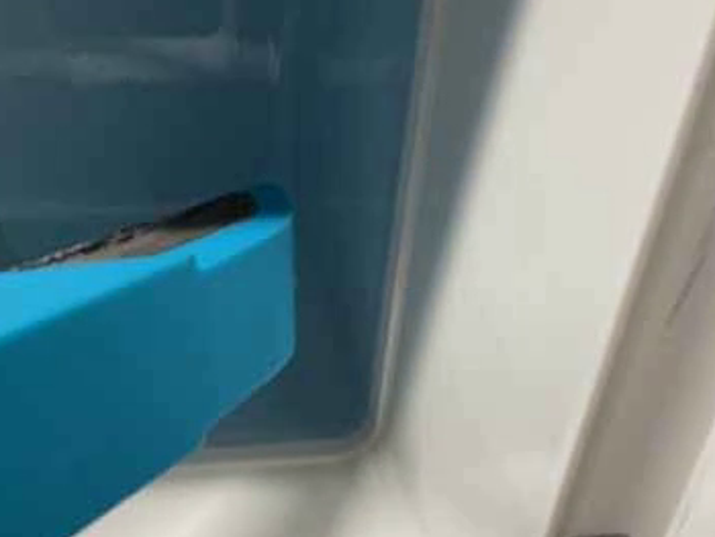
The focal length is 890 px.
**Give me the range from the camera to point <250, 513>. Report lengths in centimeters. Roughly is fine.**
About 20 cm.

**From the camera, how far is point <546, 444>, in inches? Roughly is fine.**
About 5 in.

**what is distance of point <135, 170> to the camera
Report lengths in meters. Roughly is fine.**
About 0.30 m.

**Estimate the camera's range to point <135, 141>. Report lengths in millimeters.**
About 296 mm.

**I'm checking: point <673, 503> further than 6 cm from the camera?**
Yes.

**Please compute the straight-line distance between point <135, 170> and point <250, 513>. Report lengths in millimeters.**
About 146 mm.

